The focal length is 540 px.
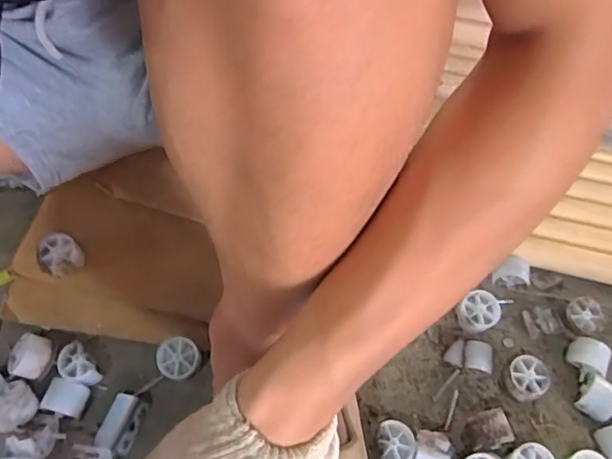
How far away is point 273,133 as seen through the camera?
186 millimetres

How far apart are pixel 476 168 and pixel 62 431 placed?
0.400 meters

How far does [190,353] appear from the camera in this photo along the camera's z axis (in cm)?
46.4

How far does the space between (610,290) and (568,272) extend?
4.4cm

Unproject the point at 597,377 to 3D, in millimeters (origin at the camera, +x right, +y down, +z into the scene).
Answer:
(248, 125, 457)

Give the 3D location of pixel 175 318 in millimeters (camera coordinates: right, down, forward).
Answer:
(-116, 80, 488)

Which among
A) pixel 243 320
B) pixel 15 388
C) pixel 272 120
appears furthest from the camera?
pixel 15 388

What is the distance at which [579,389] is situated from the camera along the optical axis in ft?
1.536

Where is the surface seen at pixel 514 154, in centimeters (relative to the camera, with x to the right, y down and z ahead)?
(8.9, -3.2, 22.8)

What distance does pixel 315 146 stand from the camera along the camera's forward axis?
0.614 ft

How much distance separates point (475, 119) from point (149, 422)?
0.367m

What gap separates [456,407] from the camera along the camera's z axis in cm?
46.6

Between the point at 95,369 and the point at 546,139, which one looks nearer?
the point at 546,139

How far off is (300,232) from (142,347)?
0.317 m

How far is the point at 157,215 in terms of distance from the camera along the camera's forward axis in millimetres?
525

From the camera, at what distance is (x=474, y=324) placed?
48.3 centimetres

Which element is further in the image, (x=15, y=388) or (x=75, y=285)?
(x=75, y=285)

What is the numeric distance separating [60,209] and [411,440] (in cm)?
38.7

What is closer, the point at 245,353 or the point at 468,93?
the point at 468,93

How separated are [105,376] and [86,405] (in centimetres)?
2.8

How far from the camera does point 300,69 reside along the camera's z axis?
0.161 m

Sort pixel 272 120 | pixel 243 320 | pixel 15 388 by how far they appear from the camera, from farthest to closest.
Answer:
1. pixel 15 388
2. pixel 243 320
3. pixel 272 120

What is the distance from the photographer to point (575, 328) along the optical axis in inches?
18.96
